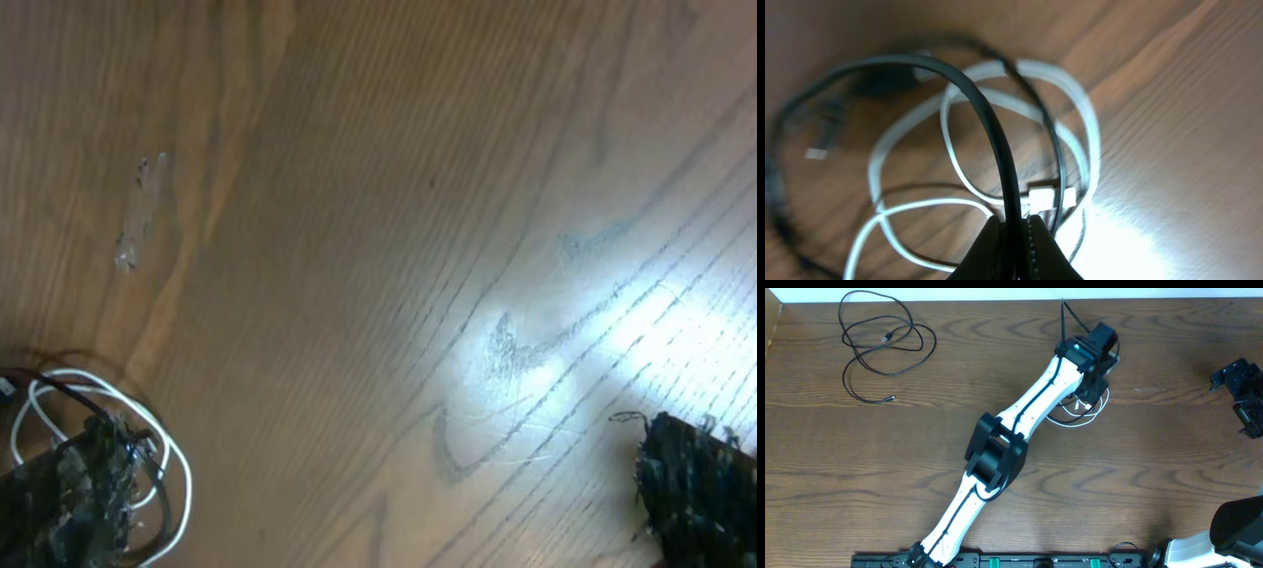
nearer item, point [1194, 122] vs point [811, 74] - Point [811, 74]
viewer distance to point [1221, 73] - 149 millimeters
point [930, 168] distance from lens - 143 millimeters
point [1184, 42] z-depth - 145 millimeters
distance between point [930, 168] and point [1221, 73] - 180 millimeters
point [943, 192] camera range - 146 millimeters
